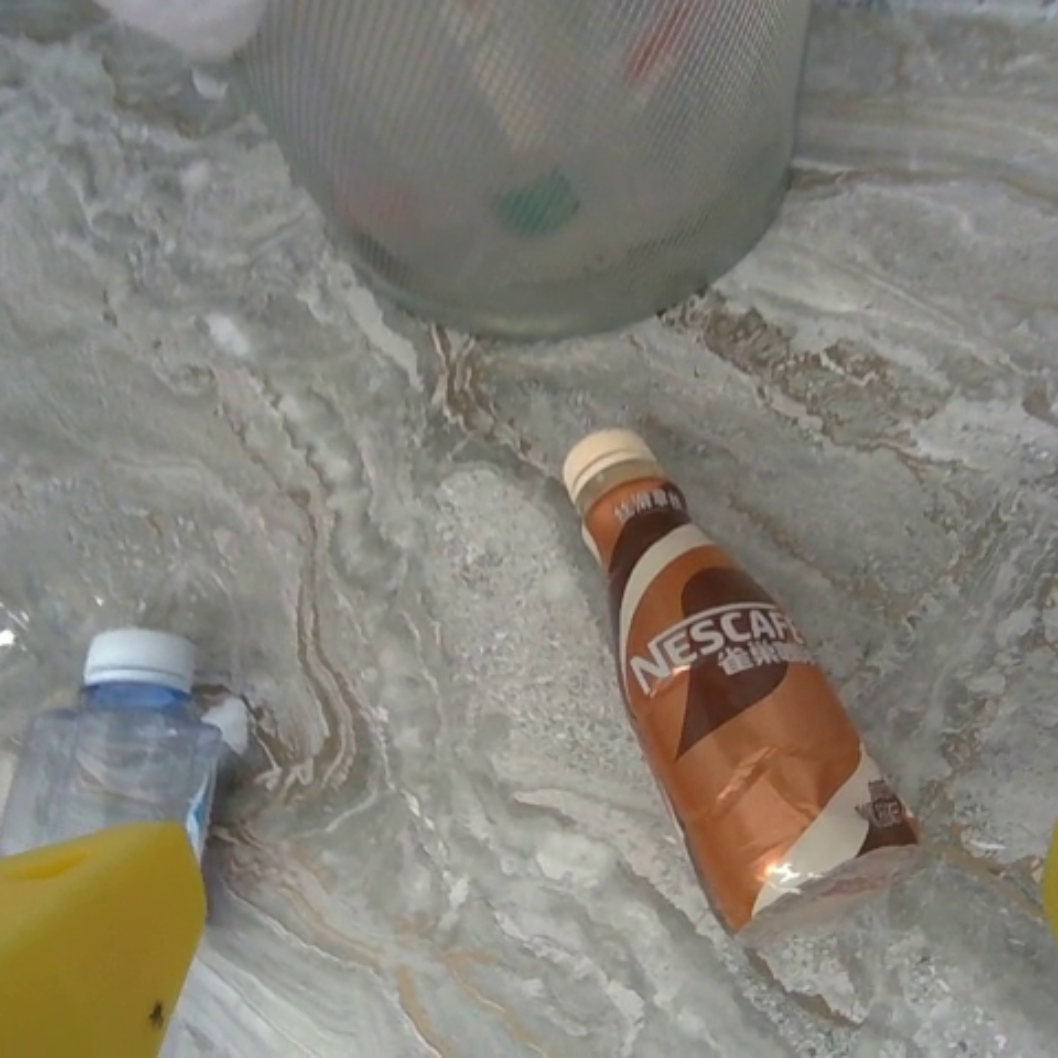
(1) If I want to set a napkin beside the brown Nescafe bottle located at 783,805 on the side away from the white cap located at 122,655, which side of the brown Nescafe bottle located at 783,805 is that in the image, left or right?
[A] right
[B] left
Solution: A
(2) If I'm facing the camera, should I look to my left or right of the white cap located at 122,655 to find the brown Nescafe bottle located at 783,805?
[A] left
[B] right
Solution: A
